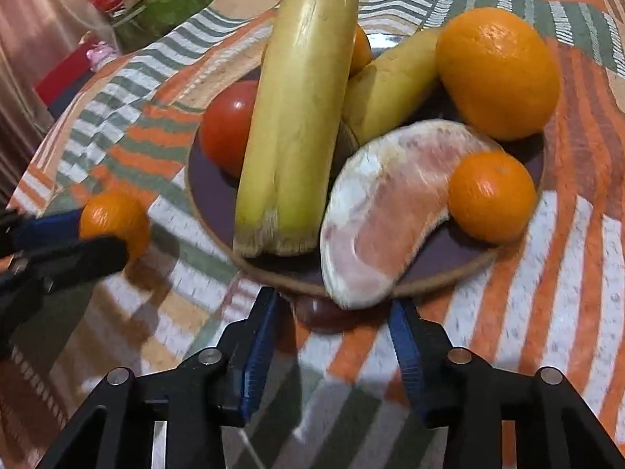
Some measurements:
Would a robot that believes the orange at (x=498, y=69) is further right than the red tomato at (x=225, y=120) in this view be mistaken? No
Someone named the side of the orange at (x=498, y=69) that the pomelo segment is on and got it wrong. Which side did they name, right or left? Right
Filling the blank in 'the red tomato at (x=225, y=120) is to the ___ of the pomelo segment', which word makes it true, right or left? Left
